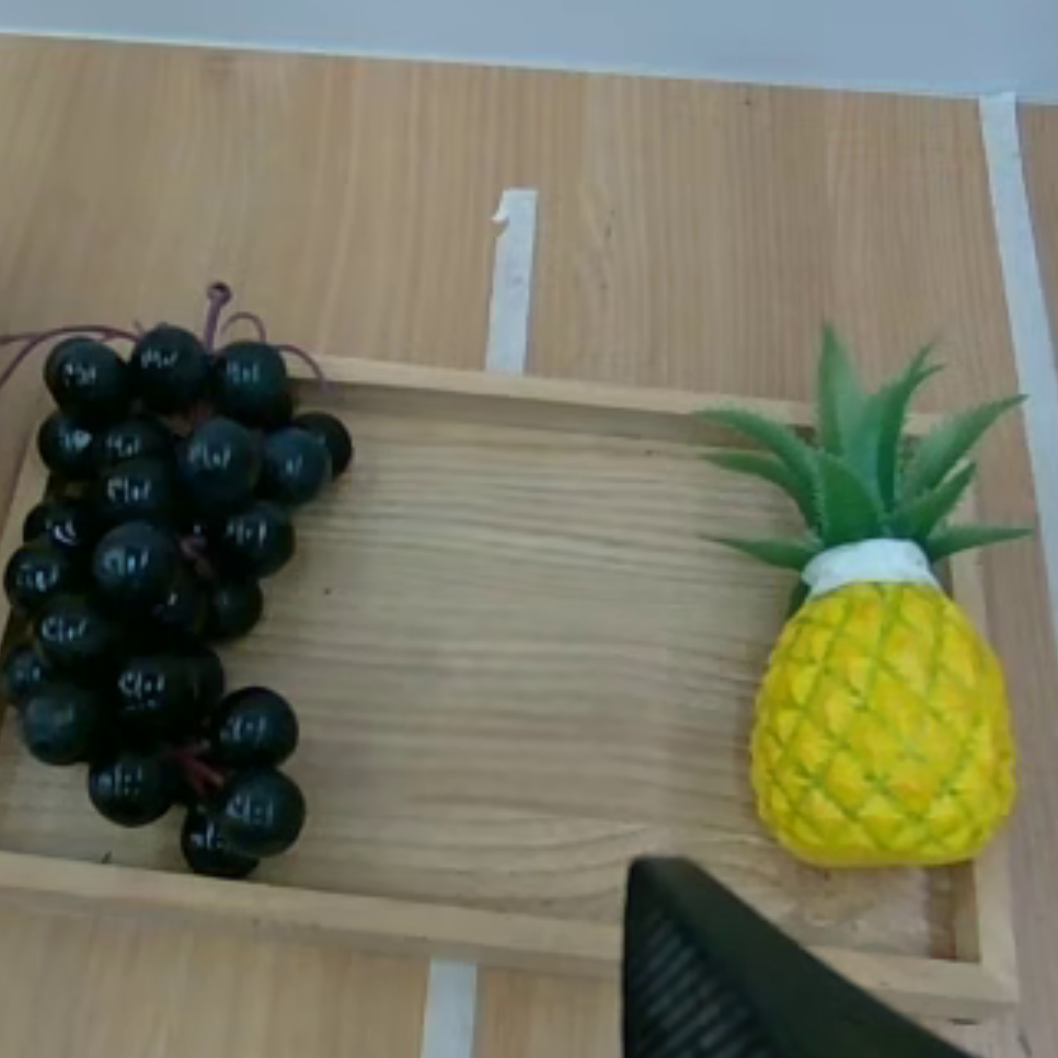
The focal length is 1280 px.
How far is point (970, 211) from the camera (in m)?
0.423
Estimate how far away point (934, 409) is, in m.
0.388
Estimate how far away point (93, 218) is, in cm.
42.6
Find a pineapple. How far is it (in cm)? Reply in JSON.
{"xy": [882, 750], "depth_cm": 27.3}
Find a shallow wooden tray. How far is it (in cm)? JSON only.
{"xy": [510, 635], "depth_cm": 34.7}
